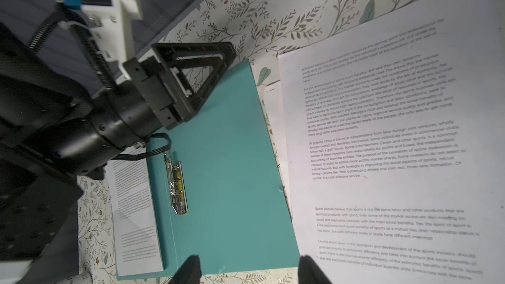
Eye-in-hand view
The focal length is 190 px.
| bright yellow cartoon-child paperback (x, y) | Can't see any bright yellow cartoon-child paperback |
